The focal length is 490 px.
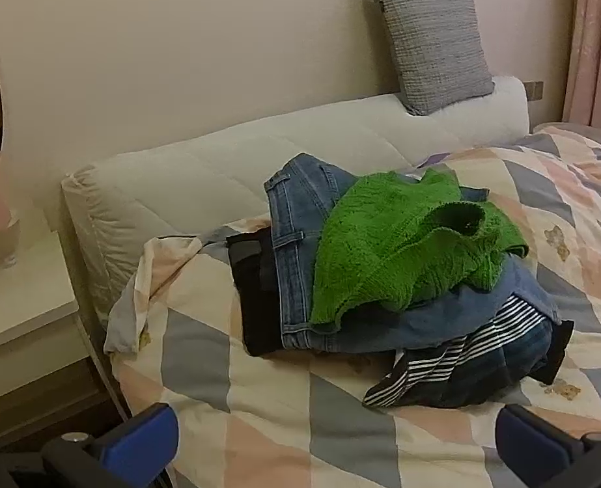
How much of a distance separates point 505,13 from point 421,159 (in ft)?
2.707

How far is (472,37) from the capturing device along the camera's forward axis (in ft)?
4.445

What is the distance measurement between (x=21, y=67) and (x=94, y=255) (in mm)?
465

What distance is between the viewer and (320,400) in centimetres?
65.3

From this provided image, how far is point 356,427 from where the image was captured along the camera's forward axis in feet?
2.053

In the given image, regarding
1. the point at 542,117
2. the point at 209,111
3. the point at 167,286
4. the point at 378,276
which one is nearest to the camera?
the point at 378,276

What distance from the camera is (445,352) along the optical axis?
62.5cm

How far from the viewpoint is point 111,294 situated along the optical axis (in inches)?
42.06

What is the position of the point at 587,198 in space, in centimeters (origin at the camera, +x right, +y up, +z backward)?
(67.7, 12.3, -101.1)

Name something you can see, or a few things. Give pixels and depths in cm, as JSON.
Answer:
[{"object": "grey cushion", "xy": [432, 45], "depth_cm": 127.7}, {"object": "black garment", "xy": [253, 291], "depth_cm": 75.1}, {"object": "green knit sweater", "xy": [399, 240], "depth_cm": 61.3}, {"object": "white headboard", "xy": [229, 162], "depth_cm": 108.1}]

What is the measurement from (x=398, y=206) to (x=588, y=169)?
0.829 meters

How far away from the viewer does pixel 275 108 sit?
1257mm

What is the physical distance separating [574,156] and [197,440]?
4.117 feet

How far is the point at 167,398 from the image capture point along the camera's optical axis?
708mm

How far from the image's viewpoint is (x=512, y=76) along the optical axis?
1.597 metres

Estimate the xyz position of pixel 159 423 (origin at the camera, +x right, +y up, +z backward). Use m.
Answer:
(-0.039, -0.047, -0.121)

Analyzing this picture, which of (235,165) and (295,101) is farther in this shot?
(295,101)

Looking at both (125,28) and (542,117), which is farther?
(542,117)
